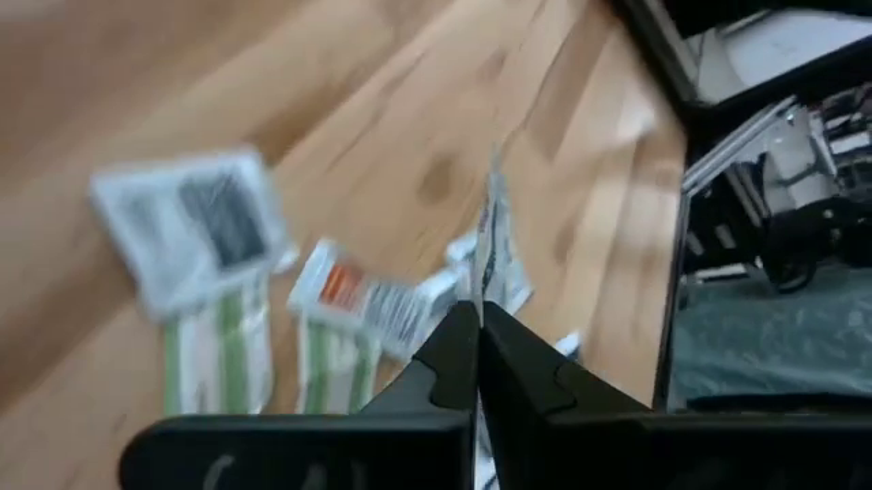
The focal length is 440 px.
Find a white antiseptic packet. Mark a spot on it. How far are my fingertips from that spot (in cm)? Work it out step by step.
Where the fingertips would meet: at (479, 325), depth: about 11.0 cm
White antiseptic packet: at (188, 208), depth: about 15.6 cm
Forward = object depth - fingertip depth = 15.6 - 11.0 = 4.6 cm
Right of the fingertips: about -9.9 cm
Down from the fingertips: about -3.3 cm
Straight-line distance = sqrt(forward^2 + right^2 + down^2) = sqrt(4.6^2 + (-9.9)^2 + (-3.3)^2) = 11.4 cm
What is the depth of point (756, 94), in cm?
50.4
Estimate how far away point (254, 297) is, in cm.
16.3
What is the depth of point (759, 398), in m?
1.762
